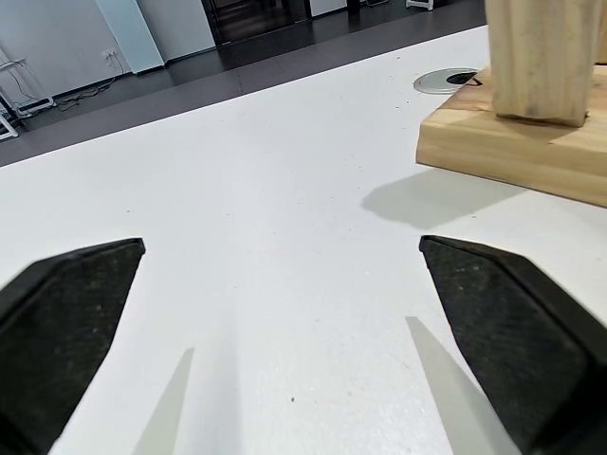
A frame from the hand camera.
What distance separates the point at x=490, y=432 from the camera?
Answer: Estimated at 8.6 cm.
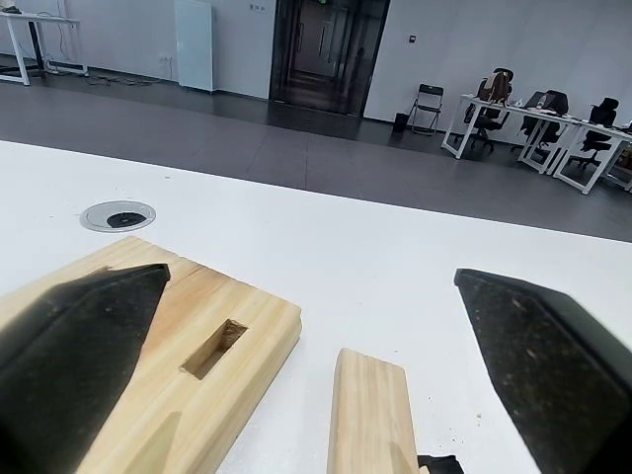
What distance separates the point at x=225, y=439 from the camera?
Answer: Estimated at 13.5 cm.
